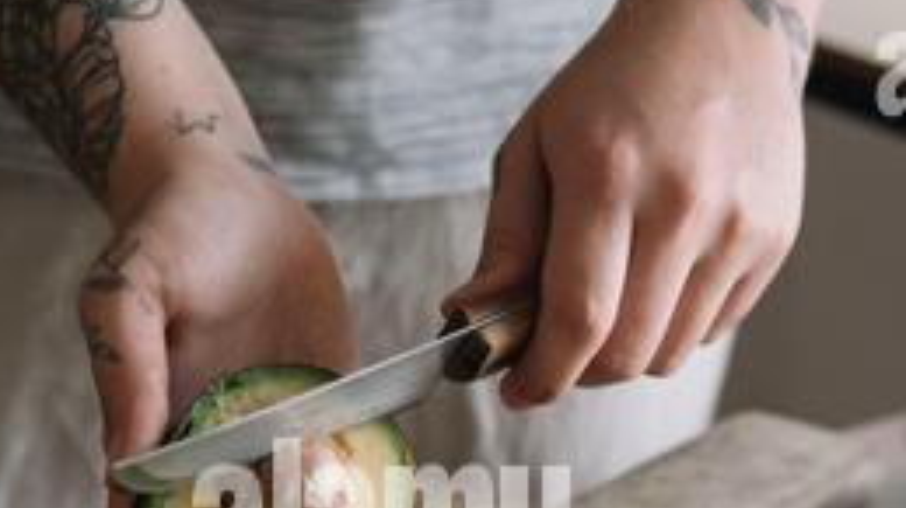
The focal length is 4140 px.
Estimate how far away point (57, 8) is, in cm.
148.6
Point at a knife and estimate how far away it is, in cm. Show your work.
Pixel: (344, 397)
Opposite edges: (120, 485), (533, 320)
Apparent size = sqrt((533 - 120)^2 + (485 - 320)^2) = 445 px
Real size: about 14.8 cm
Distance from the camera = focal length * real size / apparent size = 4140 * 14.8 / 445 = 137.7 cm
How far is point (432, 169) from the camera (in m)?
1.708
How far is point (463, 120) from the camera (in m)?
1.710
